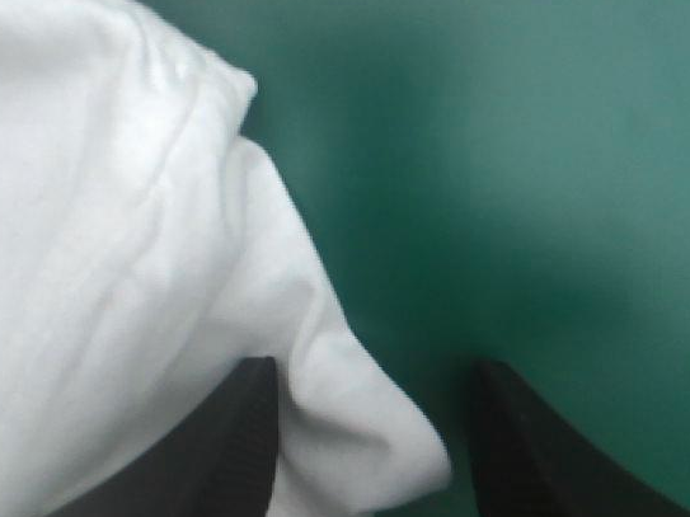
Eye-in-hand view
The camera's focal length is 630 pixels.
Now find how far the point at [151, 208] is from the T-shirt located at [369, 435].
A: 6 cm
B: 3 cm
A
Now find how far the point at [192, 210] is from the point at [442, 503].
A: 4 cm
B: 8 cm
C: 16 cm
B
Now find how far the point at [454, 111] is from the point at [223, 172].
4 cm
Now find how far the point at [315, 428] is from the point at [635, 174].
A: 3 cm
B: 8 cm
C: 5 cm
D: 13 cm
B
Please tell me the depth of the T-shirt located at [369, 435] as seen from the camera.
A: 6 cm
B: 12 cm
B
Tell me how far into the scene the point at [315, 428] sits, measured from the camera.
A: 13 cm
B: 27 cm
A
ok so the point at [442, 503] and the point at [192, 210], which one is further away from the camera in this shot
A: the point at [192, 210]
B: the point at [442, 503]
B
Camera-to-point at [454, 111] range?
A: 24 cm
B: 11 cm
B
